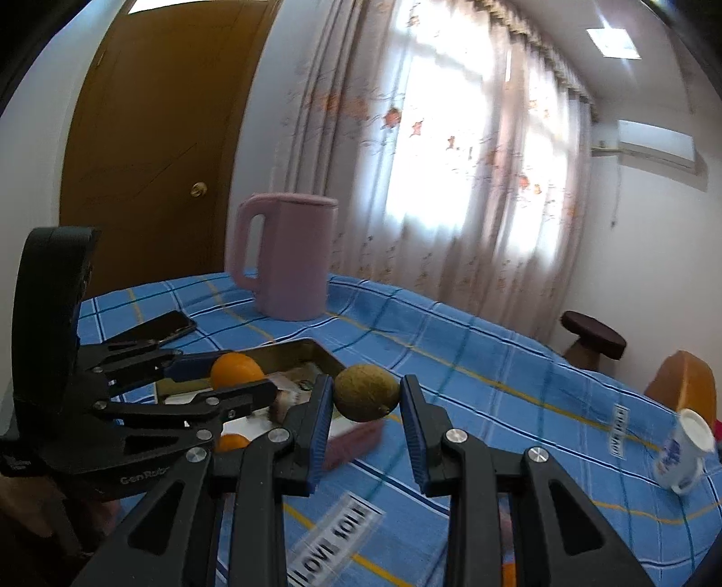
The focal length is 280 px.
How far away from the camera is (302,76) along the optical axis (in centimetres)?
72.7

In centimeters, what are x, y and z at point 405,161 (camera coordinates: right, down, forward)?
(18.3, -65.4, 107.8)

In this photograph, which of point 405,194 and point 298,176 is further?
point 405,194

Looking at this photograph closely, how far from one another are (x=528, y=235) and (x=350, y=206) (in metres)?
1.298

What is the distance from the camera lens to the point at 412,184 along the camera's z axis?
3.783 ft

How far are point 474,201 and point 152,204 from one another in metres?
1.492

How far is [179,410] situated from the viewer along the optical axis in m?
0.103

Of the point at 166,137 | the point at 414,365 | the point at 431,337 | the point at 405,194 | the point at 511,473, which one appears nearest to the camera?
the point at 511,473

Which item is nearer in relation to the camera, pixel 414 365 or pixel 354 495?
pixel 354 495

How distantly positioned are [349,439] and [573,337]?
8.023ft

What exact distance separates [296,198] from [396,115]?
2.877ft

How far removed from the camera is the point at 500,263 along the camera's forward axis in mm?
1560

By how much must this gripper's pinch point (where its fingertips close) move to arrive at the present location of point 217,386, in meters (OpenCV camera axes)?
(-0.096, 0.012, 0.028)

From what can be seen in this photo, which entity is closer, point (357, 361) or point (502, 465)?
point (502, 465)

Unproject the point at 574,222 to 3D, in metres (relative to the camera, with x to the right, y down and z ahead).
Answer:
(1.759, -0.737, 1.738)

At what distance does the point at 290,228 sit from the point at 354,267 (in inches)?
30.32

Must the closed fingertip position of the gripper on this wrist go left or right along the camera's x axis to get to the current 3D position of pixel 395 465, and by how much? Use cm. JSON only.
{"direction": "right", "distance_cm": 2.8}

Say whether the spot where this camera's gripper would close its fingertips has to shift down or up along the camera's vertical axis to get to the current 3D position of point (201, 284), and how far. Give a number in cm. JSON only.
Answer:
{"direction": "up", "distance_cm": 8.7}

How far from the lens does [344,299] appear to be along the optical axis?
0.555m

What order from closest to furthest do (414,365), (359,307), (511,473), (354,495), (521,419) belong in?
(511,473) → (354,495) → (521,419) → (414,365) → (359,307)

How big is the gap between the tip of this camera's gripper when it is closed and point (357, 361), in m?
0.263

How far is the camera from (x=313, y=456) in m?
0.070

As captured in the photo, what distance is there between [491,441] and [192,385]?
1.132 feet

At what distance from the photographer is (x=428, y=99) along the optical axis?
986 millimetres

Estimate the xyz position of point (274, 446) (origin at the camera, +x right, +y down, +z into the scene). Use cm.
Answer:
(-2.6, 3.9, 6.9)

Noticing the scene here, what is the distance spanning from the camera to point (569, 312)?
1715 millimetres

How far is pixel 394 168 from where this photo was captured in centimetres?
106.6
